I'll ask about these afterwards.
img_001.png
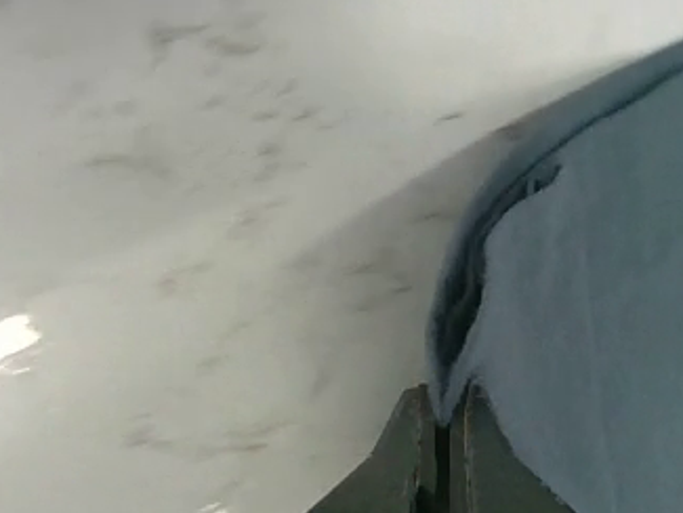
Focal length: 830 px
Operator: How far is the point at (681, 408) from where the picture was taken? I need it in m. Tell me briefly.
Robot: Estimated at 0.302 m.
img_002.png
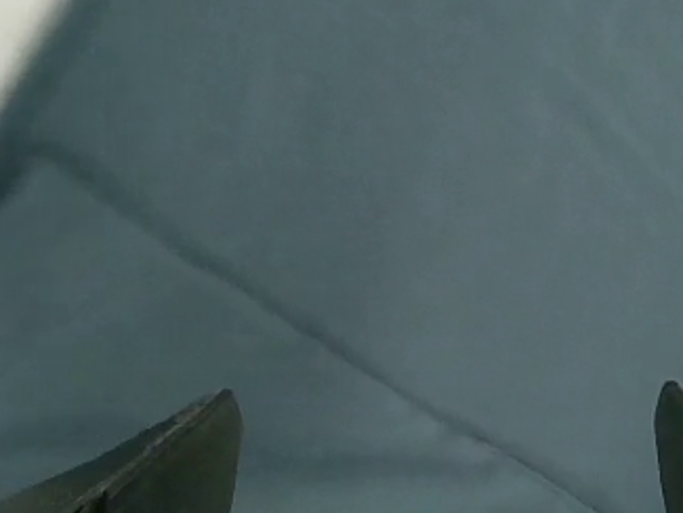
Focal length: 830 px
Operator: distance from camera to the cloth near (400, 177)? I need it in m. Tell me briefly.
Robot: Looks like 0.320 m.
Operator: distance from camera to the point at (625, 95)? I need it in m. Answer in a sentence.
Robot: Its depth is about 0.394 m.
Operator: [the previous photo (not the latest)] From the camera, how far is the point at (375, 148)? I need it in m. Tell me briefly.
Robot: About 0.212 m.
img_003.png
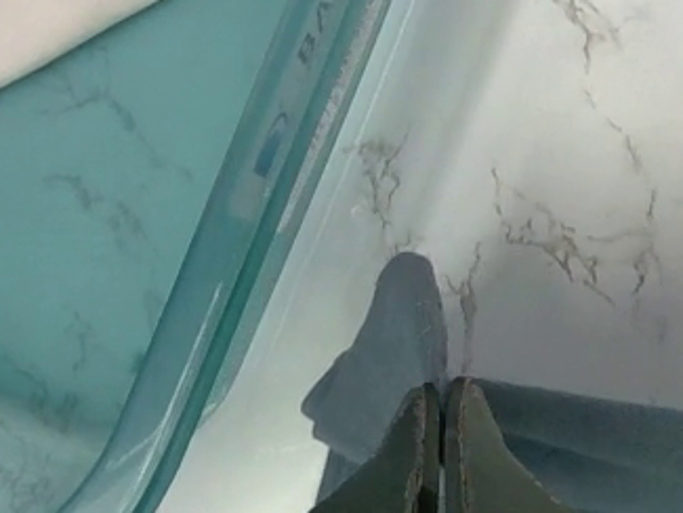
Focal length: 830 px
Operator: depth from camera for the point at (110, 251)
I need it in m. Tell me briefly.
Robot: Roughly 0.276 m.
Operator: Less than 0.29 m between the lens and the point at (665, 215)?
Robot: Yes
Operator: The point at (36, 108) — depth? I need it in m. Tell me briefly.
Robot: About 0.290 m from the camera.
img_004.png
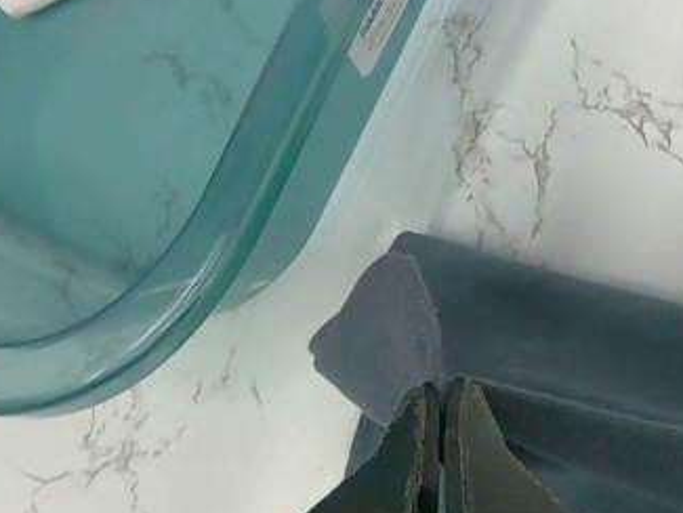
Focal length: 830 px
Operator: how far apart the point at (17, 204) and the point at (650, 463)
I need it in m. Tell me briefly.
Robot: Looks like 0.238 m.
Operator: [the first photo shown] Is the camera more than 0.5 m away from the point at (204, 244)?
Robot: No
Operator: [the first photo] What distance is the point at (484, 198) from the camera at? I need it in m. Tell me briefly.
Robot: Maybe 0.232 m.
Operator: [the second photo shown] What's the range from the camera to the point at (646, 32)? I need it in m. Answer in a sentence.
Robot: I'd say 0.404 m.
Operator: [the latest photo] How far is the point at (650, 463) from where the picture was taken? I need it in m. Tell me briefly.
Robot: Close to 0.187 m.
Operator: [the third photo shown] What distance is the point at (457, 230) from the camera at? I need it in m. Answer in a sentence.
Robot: Its depth is about 0.240 m.
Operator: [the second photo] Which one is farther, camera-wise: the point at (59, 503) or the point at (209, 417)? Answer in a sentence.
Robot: The more distant is the point at (209, 417).
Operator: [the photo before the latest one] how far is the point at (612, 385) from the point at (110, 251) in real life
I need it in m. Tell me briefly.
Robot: Roughly 0.163 m.
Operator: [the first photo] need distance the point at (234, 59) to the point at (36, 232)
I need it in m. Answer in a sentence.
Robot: They're about 0.056 m apart.
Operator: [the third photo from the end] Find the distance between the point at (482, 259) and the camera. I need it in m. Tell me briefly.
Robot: Close to 0.343 m.
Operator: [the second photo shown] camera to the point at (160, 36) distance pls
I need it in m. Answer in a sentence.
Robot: I'd say 0.271 m.
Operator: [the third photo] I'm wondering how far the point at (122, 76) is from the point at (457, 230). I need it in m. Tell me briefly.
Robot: Best guess: 0.121 m.
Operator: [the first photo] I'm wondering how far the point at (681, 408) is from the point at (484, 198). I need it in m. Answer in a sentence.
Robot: They're about 0.137 m apart.
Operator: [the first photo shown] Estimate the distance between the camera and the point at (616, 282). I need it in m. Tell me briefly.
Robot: Depth: 0.268 m.
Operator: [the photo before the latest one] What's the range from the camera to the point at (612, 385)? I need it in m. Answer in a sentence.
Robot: The point at (612, 385) sits about 0.221 m away.
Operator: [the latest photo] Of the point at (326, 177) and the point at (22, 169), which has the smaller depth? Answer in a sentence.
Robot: The point at (326, 177) is the nearer one.
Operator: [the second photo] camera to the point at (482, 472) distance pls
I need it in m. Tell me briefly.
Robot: 0.342 m.
